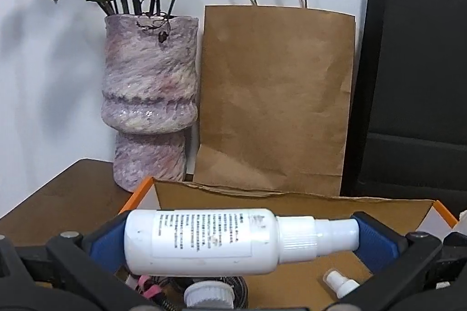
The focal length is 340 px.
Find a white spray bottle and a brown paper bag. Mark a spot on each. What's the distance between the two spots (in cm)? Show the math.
White spray bottle: pixel (221, 241), depth ≈ 11.7 cm
Brown paper bag: pixel (275, 100), depth ≈ 43.8 cm
Difference across the image ≈ 9.2 cm
Depth difference = 43.8 - 11.7 = 32.1 cm
Straight-line distance = sqrt(difference across the image^2 + depth difference^2) = sqrt(9.2^2 + 32.1^2) = 33.4 cm
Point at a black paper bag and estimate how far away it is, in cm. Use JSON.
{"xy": [444, 100], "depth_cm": 36.7}
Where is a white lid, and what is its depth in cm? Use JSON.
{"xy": [208, 293], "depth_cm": 24.1}
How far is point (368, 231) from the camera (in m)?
0.123
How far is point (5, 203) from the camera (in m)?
0.650
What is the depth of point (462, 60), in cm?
35.2
